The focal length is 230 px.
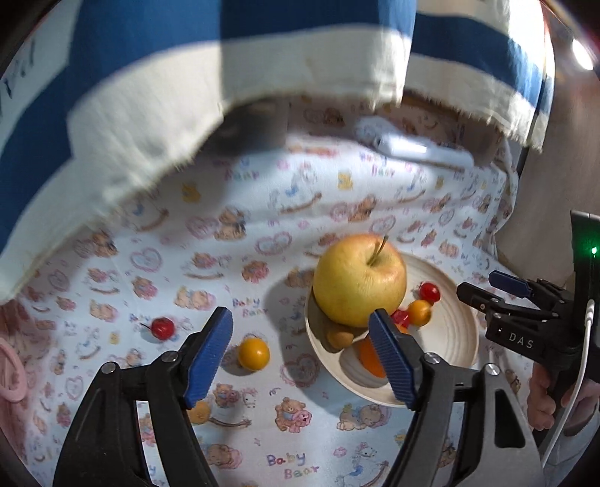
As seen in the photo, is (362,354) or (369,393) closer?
(369,393)

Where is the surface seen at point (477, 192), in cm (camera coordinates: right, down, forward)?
(28.0, -9.0, 27.3)

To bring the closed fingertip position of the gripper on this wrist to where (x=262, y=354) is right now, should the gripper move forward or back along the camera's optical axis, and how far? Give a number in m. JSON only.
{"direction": "forward", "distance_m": 0.050}

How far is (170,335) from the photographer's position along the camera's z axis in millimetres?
195

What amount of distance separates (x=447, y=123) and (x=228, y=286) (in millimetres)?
438

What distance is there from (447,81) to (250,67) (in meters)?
0.206

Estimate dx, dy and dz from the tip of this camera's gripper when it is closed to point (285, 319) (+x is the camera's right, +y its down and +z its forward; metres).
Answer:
(-0.013, 0.037, 0.101)

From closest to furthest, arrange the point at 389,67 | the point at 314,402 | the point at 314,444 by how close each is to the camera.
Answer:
1. the point at 389,67
2. the point at 314,444
3. the point at 314,402

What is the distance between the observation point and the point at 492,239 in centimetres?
35.8

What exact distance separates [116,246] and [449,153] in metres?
0.367

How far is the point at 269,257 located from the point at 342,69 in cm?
18.6

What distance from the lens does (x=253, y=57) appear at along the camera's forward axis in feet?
0.326

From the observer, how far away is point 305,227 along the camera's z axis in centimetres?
22.1

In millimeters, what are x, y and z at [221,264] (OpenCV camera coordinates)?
(-78, 15, 225)

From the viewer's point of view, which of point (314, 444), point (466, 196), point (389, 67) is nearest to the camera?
point (389, 67)

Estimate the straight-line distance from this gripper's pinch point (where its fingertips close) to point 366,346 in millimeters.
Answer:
88

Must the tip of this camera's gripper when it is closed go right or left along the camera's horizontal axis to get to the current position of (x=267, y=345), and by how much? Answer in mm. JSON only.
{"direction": "left", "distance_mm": 29}

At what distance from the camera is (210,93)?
0.283 ft

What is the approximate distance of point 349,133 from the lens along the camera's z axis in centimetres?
25.6

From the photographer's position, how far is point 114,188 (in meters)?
0.067

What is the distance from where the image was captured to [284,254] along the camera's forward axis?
0.799 feet

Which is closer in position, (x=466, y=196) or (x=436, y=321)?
(x=436, y=321)

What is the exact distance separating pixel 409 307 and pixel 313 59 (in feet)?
0.763

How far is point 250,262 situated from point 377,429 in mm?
204

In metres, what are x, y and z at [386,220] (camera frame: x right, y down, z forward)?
(0.103, -0.035, 0.256)

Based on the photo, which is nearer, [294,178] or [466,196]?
[294,178]

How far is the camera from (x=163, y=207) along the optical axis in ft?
0.532
